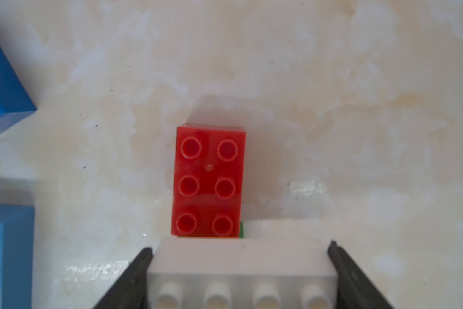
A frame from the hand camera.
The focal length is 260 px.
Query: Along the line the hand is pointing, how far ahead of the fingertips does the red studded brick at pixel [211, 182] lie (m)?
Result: 0.032 metres.
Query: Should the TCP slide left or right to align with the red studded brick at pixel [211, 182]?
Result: Left.
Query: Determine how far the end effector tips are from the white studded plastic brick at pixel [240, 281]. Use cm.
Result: 2.0 centimetres.
